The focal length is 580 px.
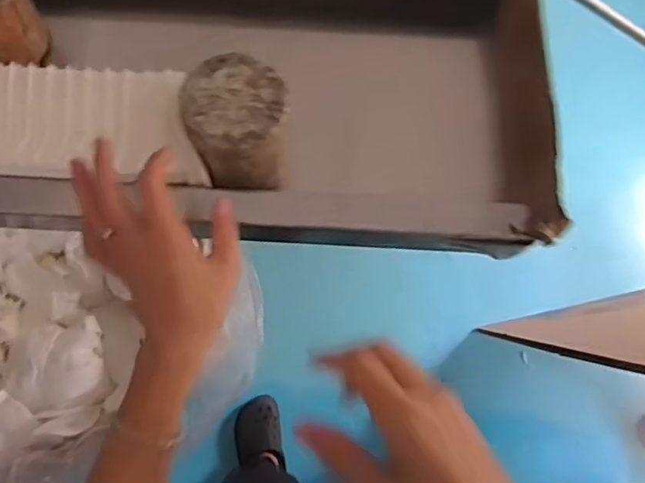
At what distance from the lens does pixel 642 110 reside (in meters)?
1.835

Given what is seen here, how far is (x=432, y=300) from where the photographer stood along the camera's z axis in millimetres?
1550

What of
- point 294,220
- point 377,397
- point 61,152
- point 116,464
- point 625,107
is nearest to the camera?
point 377,397

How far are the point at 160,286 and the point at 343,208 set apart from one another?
0.528m

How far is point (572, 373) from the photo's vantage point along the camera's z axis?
4.709 feet

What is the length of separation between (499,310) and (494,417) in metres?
0.264

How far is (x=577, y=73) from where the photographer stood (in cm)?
193.5

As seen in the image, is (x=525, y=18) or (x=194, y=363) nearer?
(x=194, y=363)

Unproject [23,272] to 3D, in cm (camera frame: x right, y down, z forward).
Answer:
(-52.6, 5.4, 100.9)

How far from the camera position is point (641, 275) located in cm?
170.3

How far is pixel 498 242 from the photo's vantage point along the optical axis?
0.509 m

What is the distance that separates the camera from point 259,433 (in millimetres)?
1323

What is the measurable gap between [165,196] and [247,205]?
1.545ft

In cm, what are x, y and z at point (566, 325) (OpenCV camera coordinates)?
(60.1, 20.8, 146.4)

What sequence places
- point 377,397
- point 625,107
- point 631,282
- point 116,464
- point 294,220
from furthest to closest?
point 625,107 > point 631,282 > point 294,220 > point 116,464 > point 377,397

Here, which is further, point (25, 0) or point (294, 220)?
point (294, 220)

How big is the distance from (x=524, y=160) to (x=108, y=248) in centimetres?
37.6

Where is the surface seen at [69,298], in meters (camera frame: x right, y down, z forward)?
(-0.431, 0.097, 0.979)

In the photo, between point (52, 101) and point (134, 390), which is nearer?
point (134, 390)

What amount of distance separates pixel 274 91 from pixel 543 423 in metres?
1.239

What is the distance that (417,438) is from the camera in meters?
0.313

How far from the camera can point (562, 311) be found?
1465 millimetres

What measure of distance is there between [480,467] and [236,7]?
63.5cm
